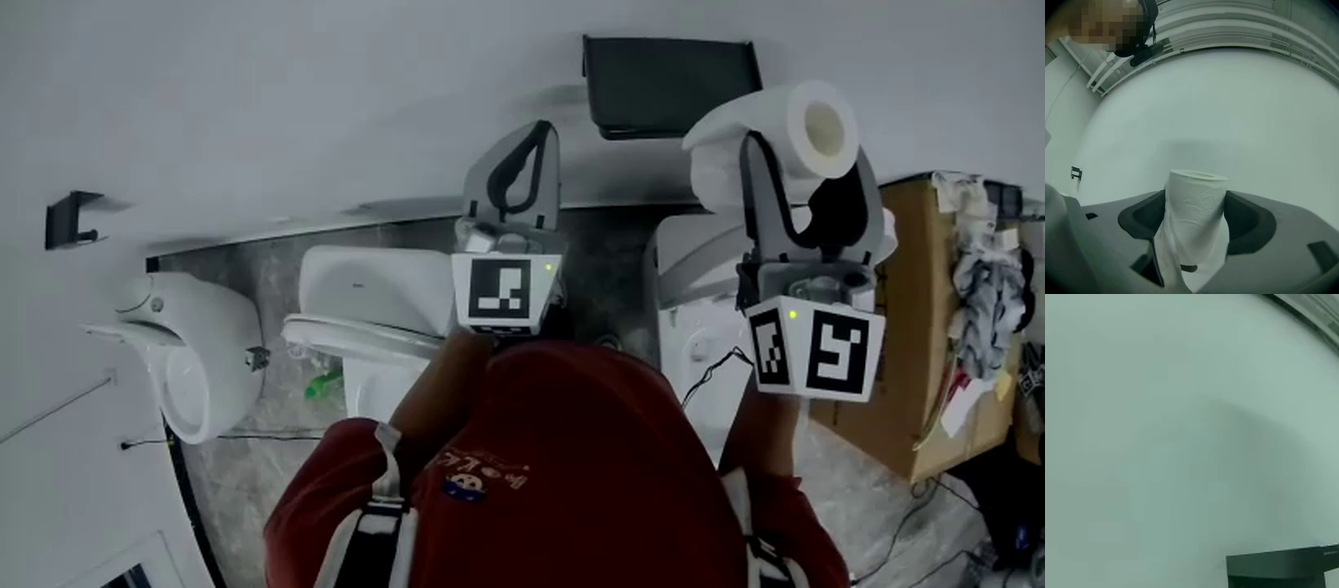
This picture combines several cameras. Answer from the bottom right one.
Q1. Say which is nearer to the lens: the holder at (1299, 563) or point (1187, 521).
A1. It looks like the holder at (1299, 563) is nearer.

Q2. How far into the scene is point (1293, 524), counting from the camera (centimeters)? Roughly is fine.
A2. 22 cm or so.

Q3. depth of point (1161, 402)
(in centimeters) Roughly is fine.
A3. About 26 cm.

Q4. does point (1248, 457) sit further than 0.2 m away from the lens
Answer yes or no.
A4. Yes

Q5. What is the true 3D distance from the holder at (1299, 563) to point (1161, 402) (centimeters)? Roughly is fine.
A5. 24 cm

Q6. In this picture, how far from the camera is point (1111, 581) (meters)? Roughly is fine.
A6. It's about 0.13 m away.

